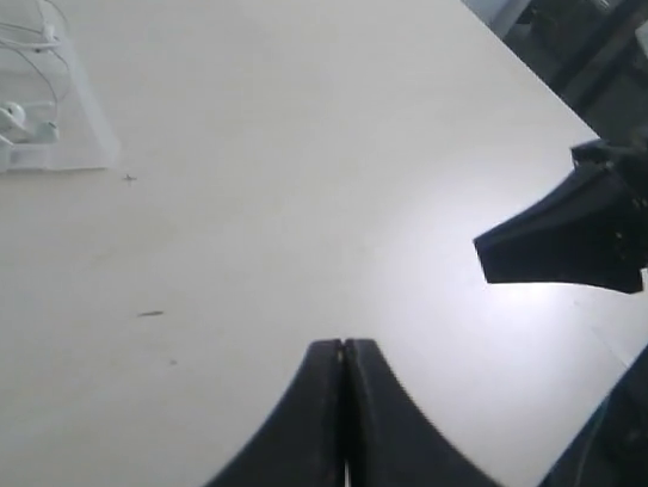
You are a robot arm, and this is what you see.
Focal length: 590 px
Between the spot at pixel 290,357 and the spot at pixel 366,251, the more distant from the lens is the spot at pixel 366,251.
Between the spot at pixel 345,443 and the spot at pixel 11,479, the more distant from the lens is the spot at pixel 11,479.
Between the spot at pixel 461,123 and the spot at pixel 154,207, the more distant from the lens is the spot at pixel 461,123.
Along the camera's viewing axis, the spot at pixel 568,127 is 842 mm out.
